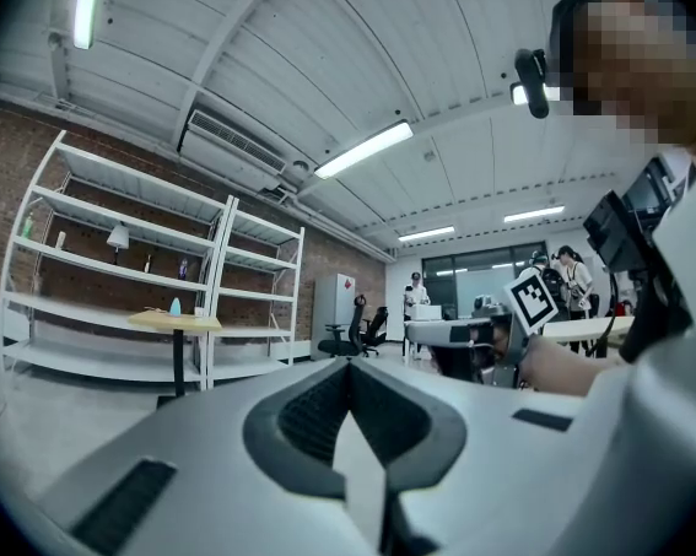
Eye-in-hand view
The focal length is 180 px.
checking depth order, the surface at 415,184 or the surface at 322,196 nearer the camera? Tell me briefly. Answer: Going with the surface at 415,184.
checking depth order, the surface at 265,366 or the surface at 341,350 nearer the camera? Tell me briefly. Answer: Going with the surface at 265,366.
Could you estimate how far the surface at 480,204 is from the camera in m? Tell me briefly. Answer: Close to 2.40 m.
